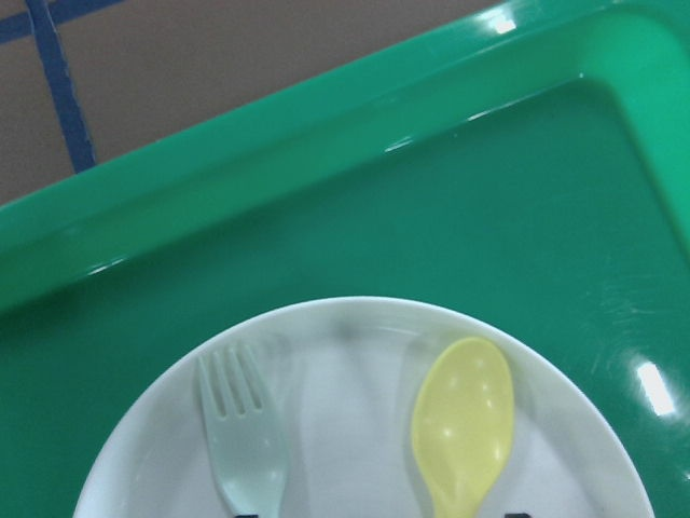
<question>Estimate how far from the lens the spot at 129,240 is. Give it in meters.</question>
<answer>That's 0.174 meters.</answer>
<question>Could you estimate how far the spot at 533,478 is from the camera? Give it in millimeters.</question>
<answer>About 169 millimeters.</answer>
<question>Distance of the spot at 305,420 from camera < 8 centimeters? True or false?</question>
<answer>false</answer>
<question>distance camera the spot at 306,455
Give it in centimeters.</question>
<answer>17.2 centimeters, roughly.</answer>
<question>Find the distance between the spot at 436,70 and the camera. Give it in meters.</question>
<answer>Estimated at 0.158 meters.</answer>
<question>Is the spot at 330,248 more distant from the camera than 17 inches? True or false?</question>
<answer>false</answer>
